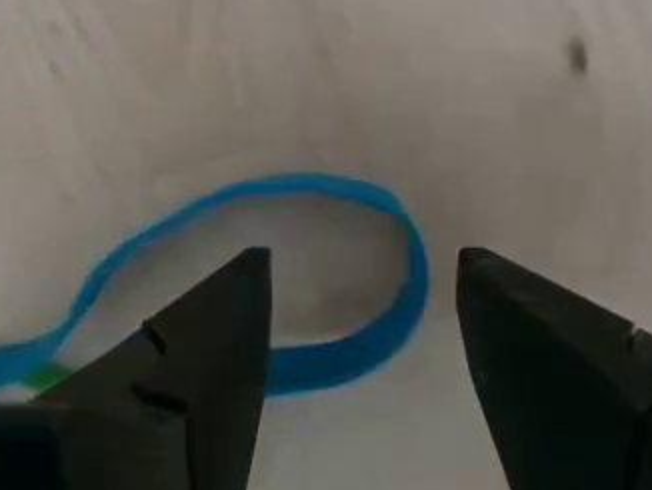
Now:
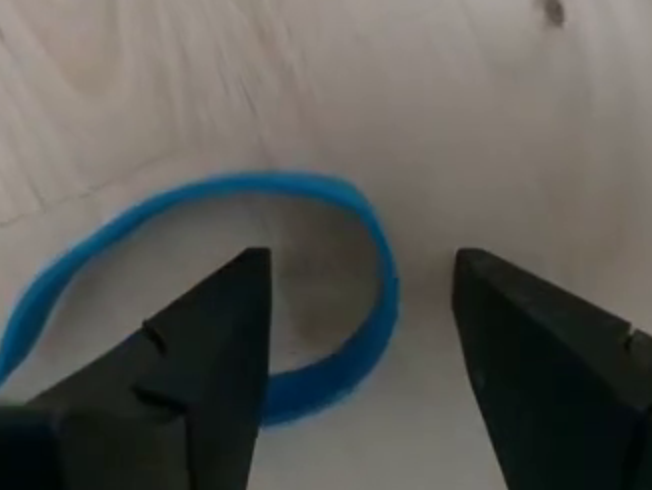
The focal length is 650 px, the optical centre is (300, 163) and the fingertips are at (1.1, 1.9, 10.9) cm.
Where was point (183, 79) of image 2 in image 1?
[244, 84]
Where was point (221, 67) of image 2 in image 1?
[280, 76]
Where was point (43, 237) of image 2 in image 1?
[103, 214]
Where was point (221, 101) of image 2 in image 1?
[278, 106]
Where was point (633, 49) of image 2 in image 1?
[643, 95]
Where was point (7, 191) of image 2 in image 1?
[73, 169]
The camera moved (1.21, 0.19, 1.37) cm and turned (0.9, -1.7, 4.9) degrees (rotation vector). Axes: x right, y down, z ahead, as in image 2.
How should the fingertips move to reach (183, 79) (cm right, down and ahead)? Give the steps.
In image 1: (244, 84)
Lens distortion: small
Without the rotation = (244, 84) rotated by (-0.9, 1.7, -4.9) degrees = (257, 99)
Disparity in x = 257 − 183 = 74 px
Pixels from centre = 257 − 300 = -43 px
Depth = (focal length × move right − pixels from centre × move ahead) / disparity = (650 × 1.21 − (-43) × 1.37) / 74 = (786.5 − (-58.91)) / 74 = 845.41 / 74 = 11.4 cm
Right of the camera = (x − centre x) × depth / focal length = (183 − 300) × 11.4 / 650 = -2.1 cm
Down from the camera = (y − centre y) × depth / focal length = (79 − 163) × 11.4 / 650 = -1.5 cm
From the fingertips = (right, down, depth) − fingertips = (-2.1, -1.5, 11.4) − (1.1, 1.9, 10.9) = (-3.2, -3.4, 0.5) cm
Between the fingers? no
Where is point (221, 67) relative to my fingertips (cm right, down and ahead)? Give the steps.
In image 1: (280, 76)
Lens distortion: small
Without the rotation = (280, 76) rotated by (-0.9, 1.7, -4.9) degrees = (292, 88)
Disparity in x = 292 − 221 = 71 px
Pixels from centre = 292 − 300 = -8 px
Depth = (focal length × move right − pixels from centre × move ahead) / disparity = (650 × 1.21 − (-8) × 1.37) / 71 = (786.5 − (-10.96)) / 71 = 797.46 / 71 = 11.2 cm
Right of the camera = (x − centre x) × depth / focal length = (221 − 300) × 11.2 / 650 = -1.4 cm
Down from the camera = (y − centre y) × depth / focal length = (67 − 163) × 11.2 / 650 = -1.7 cm
From the fingertips = (right, down, depth) − fingertips = (-1.4, -1.7, 11.2) − (1.1, 1.9, 10.9) = (-2.5, -3.6, 0.3) cm
Between the fingers? no
